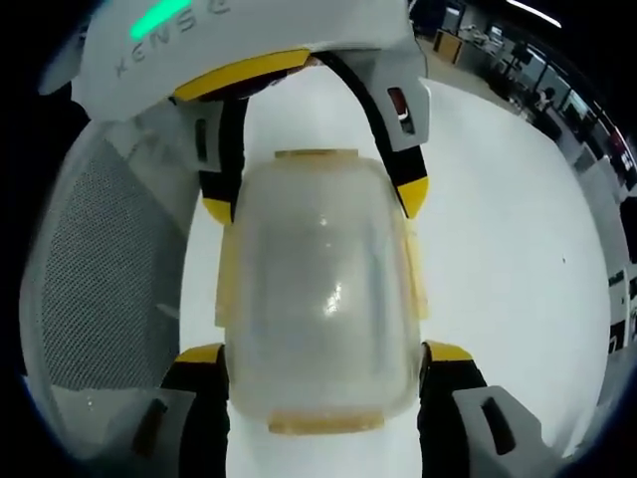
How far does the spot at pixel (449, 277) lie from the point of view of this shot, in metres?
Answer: 0.18 m
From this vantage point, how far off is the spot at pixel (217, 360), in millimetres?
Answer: 77 mm
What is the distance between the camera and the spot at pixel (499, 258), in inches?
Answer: 8 in
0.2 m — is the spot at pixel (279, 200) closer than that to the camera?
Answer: yes
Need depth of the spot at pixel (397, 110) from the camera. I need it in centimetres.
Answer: 7 cm
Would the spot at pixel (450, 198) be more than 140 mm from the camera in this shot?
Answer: yes
